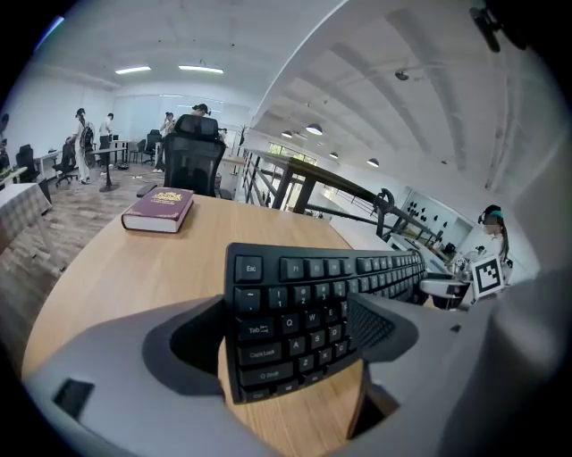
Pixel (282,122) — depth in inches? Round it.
214
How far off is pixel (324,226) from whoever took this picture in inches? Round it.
27
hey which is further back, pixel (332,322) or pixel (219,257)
pixel (219,257)
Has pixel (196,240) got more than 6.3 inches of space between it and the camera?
Yes.
